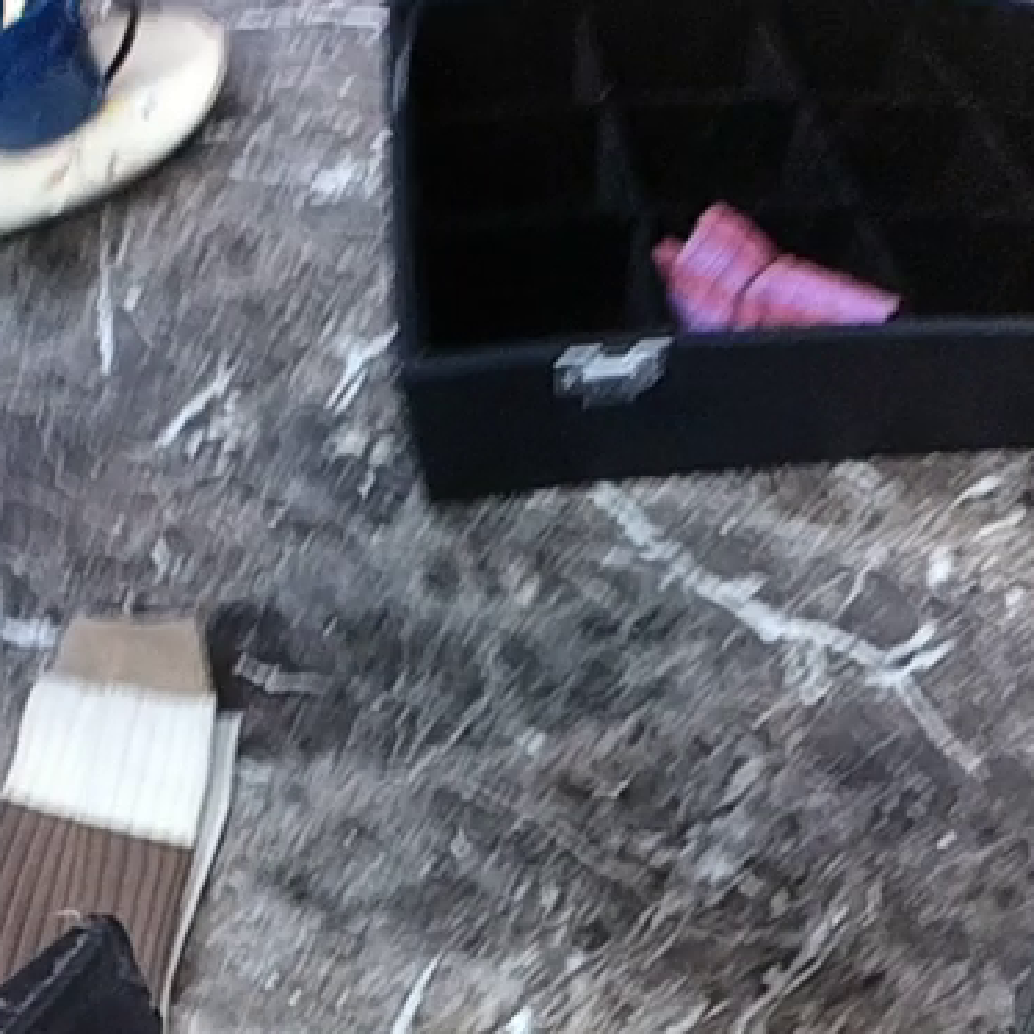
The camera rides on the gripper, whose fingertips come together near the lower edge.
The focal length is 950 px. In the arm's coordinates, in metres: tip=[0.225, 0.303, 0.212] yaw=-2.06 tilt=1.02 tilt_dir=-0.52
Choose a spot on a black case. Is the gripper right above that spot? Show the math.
Black case: at (941, 147)
Spot straight below the gripper: (555, 1030)
Gap right in the image ≈ 0.167 m
Gap up in the image ≈ 0.350 m
Image right, in the arm's axes = (cos(yaw), sin(yaw)) = (cos(-2.06), sin(-2.06)) = (-0.470, -0.883)
Image up, in the arm's axes = (-sin(yaw), cos(yaw)) = (0.883, -0.470)
Move = gap right × image right + gap up × image up = 0.167 × (-0.470, -0.883) + 0.350 × (0.883, -0.470) = (0.231, -0.312) m
Target = tip + move = (0.225, 0.303) + (0.231, -0.312) = (0.456, -0.009) m
Distance to move = √(0.231² + (-0.312)²) = 0.388 m
Lined up (within 0.02 m)? 0.388 ≥ 0.02, so no
